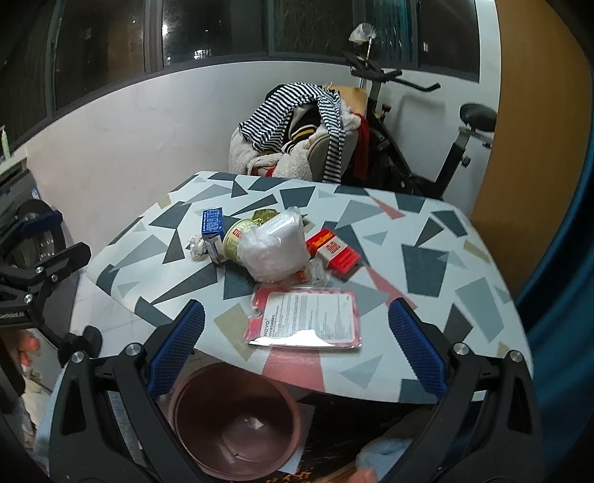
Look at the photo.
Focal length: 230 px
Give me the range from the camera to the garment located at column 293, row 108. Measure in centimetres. 87.7 centimetres
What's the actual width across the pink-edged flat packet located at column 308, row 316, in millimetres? 150 millimetres
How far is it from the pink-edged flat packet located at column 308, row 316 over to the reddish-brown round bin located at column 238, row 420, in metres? 0.416 metres
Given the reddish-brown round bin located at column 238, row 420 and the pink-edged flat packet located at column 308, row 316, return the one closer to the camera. the pink-edged flat packet
